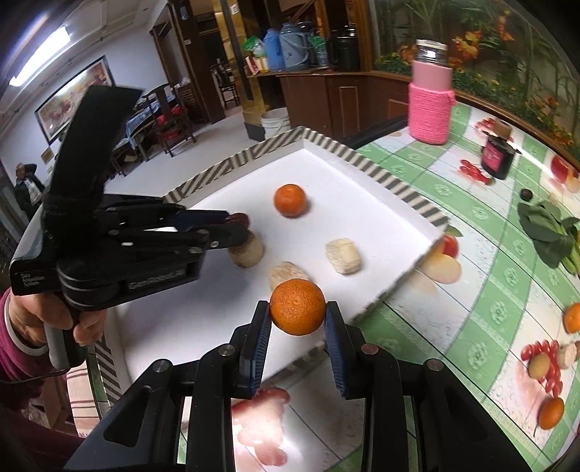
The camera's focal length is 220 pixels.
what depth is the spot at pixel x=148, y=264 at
91 mm
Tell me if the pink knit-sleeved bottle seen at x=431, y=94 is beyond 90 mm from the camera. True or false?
true
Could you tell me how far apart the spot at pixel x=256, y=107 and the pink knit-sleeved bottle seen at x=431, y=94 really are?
1963 mm
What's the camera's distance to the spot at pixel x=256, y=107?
1759 mm
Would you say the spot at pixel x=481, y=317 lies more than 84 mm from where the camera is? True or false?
true
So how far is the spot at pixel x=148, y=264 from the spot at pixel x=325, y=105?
1405 mm
